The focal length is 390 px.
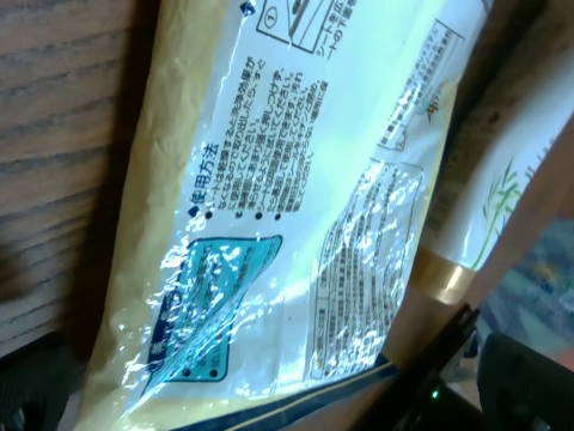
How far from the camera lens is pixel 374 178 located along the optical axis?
0.139 m

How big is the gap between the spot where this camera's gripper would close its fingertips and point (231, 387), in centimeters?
4.7

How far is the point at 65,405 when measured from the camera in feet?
0.271

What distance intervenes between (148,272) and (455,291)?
0.676ft

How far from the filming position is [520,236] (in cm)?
59.8

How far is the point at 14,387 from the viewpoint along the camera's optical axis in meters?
0.067

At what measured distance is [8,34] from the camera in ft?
0.238

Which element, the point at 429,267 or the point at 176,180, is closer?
the point at 176,180

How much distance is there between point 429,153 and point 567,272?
2.973 feet

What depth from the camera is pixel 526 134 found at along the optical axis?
8.84 inches

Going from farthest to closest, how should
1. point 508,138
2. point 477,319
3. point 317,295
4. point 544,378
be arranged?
point 477,319 → point 508,138 → point 317,295 → point 544,378

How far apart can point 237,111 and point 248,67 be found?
1.0 centimetres

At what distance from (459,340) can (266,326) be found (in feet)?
1.476

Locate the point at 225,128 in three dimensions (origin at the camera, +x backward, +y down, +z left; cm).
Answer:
(-9.0, -2.0, 1.5)

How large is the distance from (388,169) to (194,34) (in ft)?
0.281

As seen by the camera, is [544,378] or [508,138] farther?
[508,138]

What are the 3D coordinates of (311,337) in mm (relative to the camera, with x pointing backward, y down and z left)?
(-146, 45, -9)

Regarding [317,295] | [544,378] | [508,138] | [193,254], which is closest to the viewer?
[544,378]

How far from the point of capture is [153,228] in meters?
0.092

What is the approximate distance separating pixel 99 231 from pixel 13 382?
4.6cm

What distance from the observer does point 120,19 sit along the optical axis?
8.6cm

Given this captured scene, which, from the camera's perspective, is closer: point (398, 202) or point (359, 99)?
point (359, 99)

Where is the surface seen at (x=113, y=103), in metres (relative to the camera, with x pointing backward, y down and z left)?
(-0.092, -0.027, 0.043)

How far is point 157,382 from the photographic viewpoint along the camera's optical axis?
4.45 inches

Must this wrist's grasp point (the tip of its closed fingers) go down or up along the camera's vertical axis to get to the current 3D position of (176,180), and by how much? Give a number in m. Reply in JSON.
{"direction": "up", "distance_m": 0.042}

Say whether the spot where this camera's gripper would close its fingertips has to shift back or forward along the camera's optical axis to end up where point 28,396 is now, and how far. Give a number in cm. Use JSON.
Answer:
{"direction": "back", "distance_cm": 2.5}

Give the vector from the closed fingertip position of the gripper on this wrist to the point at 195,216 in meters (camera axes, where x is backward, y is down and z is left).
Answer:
(-0.001, -0.034, 0.017)
